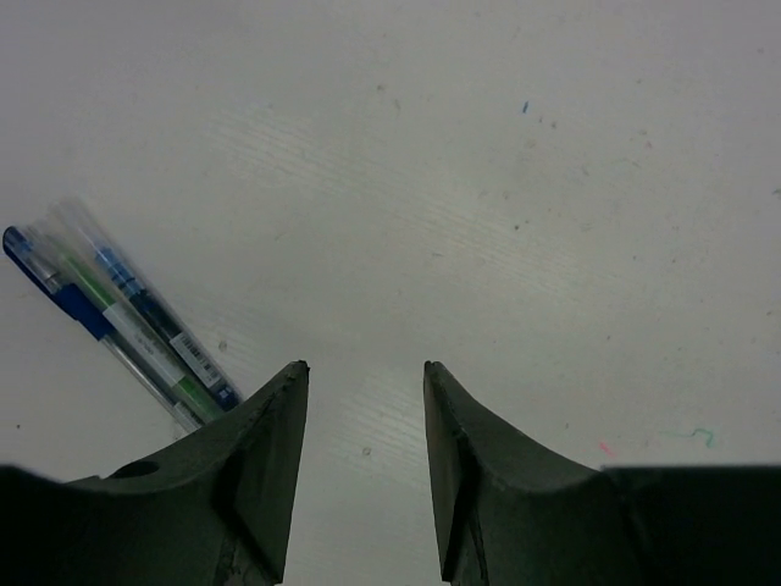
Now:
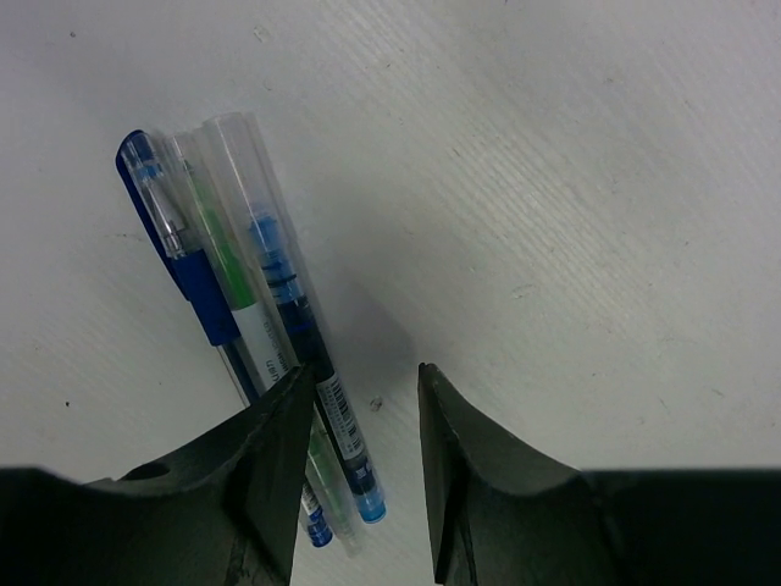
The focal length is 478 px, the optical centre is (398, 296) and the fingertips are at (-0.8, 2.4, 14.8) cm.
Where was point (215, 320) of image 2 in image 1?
[93, 321]
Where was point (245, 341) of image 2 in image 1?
[117, 328]
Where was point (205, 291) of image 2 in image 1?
[81, 305]
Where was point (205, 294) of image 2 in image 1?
[82, 307]
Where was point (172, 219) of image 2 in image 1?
[47, 269]
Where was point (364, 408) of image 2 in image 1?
[215, 351]
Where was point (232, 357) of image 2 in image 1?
[115, 345]
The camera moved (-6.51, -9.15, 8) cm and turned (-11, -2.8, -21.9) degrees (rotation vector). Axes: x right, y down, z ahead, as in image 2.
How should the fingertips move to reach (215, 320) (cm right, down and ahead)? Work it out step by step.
Same point in image 1: (93, 321)
Lens distortion: small
With the camera's turn undone = (93, 321) rotated by (11, 2.8, 21.9) degrees = (146, 119)
Parallax in y = 119 − 320 = -201 px
Pixels from centre = 119 − 296 = -177 px
Depth = (focal length × move down − pixels from centre × move ahead) / parallax = (478 × (-9.15) − (-177) × 8) / (-201) = (-4373.7 − (-1416)) / (-201) = -2957.7 / (-201) = 14.7 cm
Right of the camera = (x − centre x) × depth / focal length = (215 − 398) × 14.7 / 478 = -5.6 cm
Down from the camera = (y − centre y) × depth / focal length = (320 − 296) × 14.7 / 478 = 0.7 cm
From the fingertips = (right, down, depth) − fingertips = (-5.6, 0.7, 14.7) − (-0.8, 2.4, 14.8) = (-4.8, -1.7, -0.1) cm
Would the fingertips close on that exact spot? maybe
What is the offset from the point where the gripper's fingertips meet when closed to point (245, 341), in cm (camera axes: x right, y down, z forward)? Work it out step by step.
Same point in image 1: (117, 328)
Lens distortion: small
With the camera's turn undone = (117, 328) rotated by (11, 2.8, 21.9) degrees = (166, 135)
Parallax in y = 135 − 341 = -206 px
Pixels from centre = 135 − 296 = -161 px
Depth = (focal length × move down − pixels from centre × move ahead) / parallax = (478 × (-9.15) − (-161) × 8) / (-206) = (-4373.7 − (-1288)) / (-206) = -3085.7 / (-206) = 15.0 cm
Right of the camera = (x − centre x) × depth / focal length = (245 − 398) × 15.0 / 478 = -4.8 cm
Down from the camera = (y − centre y) × depth / focal length = (341 − 296) × 15.0 / 478 = 1.4 cm
From the fingertips = (right, down, depth) − fingertips = (-4.8, 1.4, 15.0) − (-0.8, 2.4, 14.8) = (-4.0, -1.0, 0.2) cm
Would the fingertips close on that exact spot? maybe
